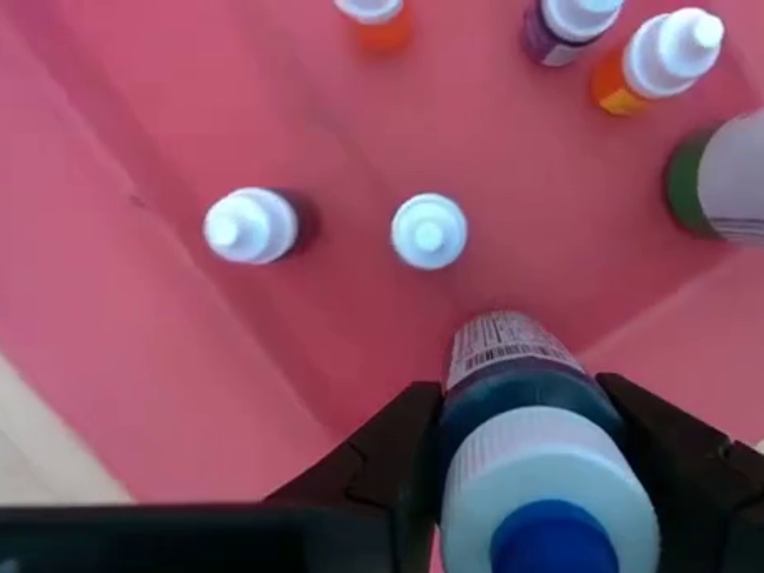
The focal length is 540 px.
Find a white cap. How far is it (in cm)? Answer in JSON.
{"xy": [252, 219], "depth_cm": 12.8}
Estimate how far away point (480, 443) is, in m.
0.074
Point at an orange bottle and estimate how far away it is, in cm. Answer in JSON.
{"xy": [370, 27], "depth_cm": 14.3}
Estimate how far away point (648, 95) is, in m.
0.132
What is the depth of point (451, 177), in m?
0.161
